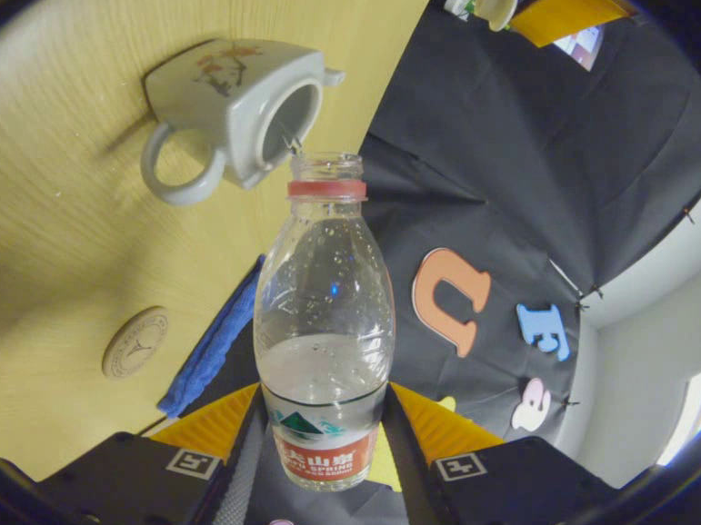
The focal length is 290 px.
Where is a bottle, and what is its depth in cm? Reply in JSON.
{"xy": [322, 326], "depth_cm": 10.0}
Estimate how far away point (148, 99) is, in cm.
10.3
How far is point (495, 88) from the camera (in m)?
0.772
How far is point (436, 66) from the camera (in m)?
0.763
